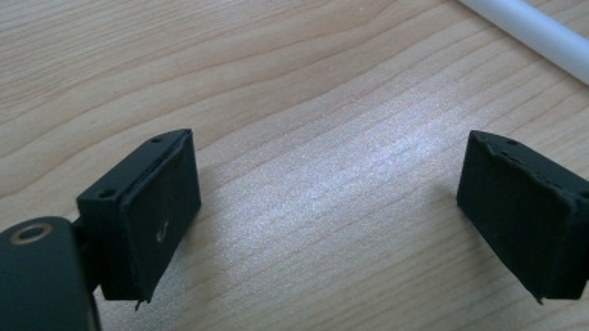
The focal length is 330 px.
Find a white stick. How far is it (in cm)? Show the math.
Position in the image: (569, 51)
Edges: (524, 42), (542, 14)
Size in the image = √((542 − 524)² + (42 − 14)²) = 33 px
True size ≈ 1.2 cm
Depth = focal length × true size / size in the image = 330 × 1.2 / 33 = 12.0 cm
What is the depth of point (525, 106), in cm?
11.9
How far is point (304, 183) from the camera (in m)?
0.106
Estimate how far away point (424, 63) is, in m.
0.127
